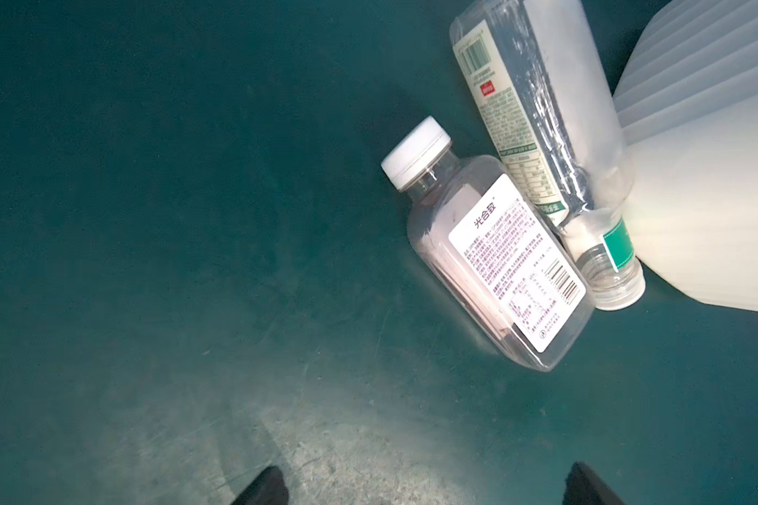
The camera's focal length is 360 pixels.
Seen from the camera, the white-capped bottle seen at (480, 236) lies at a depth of 21 cm.
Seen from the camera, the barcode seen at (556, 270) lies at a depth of 22 cm.
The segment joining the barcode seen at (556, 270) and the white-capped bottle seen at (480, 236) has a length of 6 cm.
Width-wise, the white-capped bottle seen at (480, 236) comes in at 7 cm.
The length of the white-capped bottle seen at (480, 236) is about 15 cm.
